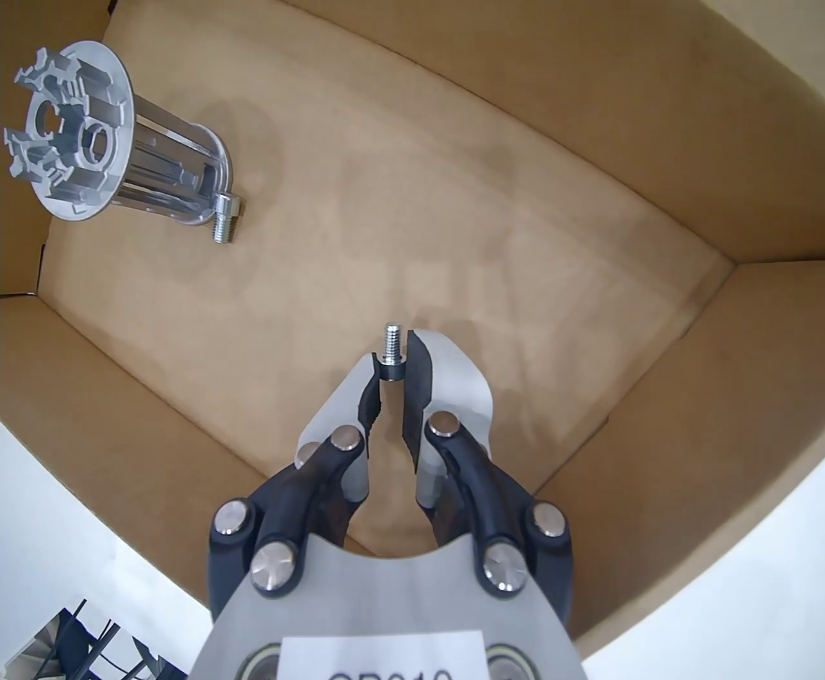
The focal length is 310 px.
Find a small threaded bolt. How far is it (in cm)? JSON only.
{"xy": [392, 351], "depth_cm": 12.0}
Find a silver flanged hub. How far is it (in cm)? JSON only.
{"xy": [84, 155], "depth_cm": 8.5}
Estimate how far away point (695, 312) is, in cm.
10.6
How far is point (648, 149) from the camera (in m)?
0.08
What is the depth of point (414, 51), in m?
0.10
